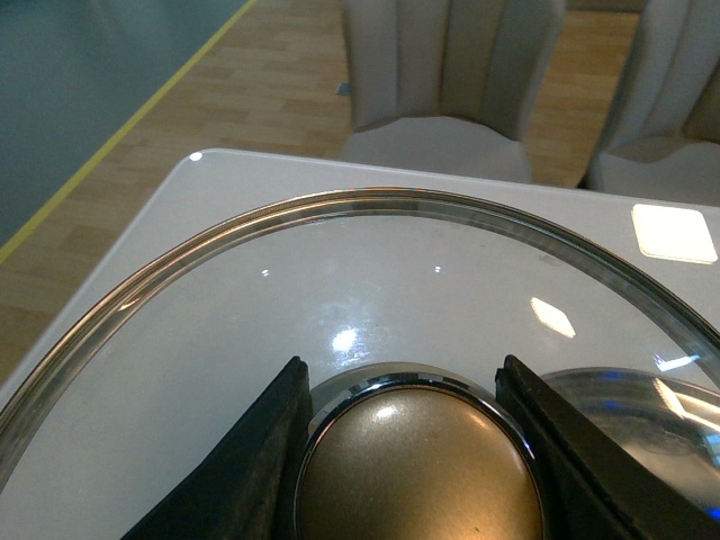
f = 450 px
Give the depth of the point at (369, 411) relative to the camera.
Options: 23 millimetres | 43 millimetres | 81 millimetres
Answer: 81 millimetres
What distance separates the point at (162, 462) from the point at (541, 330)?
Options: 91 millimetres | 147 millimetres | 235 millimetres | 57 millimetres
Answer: 147 millimetres
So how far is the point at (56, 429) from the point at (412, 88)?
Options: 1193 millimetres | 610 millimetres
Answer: 1193 millimetres
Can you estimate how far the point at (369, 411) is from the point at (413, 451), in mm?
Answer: 10 millimetres
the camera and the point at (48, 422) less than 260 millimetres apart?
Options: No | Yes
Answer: Yes
